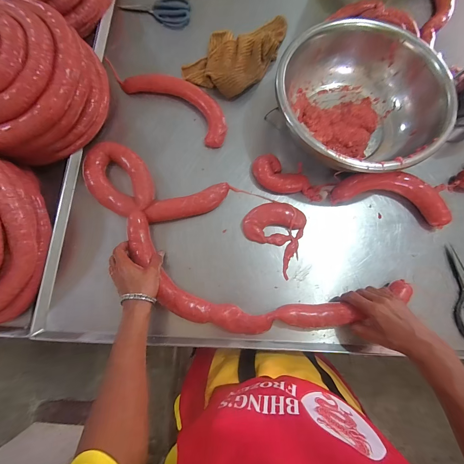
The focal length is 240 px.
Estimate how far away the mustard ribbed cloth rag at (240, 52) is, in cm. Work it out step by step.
Opposite edges: (279, 15), (213, 89)
Real size ~ 25.3 cm
Size in pixels = sqrt((279 - 213)**2 + (89 - 15)**2) = 99 px
Depth = focal length * real size / size in pixels = 240 * 25.3 / 99 = 61.3 cm
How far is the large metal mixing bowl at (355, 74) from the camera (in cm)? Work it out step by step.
Opposite edges: (275, 94), (456, 94)
Real size ~ 39.4 cm
Size in pixels = 456 - 275 = 181 px
Depth = focal length * real size / size in pixels = 240 * 39.4 / 181 = 52.2 cm
